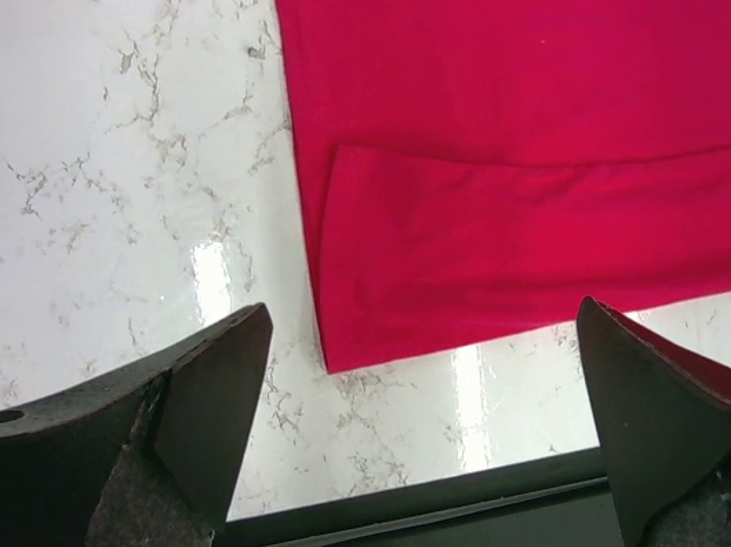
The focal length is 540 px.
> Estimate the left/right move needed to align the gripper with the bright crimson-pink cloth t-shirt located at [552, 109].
8.7 centimeters to the right to line up with the bright crimson-pink cloth t-shirt located at [552, 109].
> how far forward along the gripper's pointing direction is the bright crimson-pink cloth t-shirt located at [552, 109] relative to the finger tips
Roughly 22.6 centimeters.
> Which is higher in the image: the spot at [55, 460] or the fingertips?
The fingertips are higher in the image.
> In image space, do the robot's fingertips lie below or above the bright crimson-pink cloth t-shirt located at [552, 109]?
In the picture, the robot's fingertips are below the bright crimson-pink cloth t-shirt located at [552, 109].
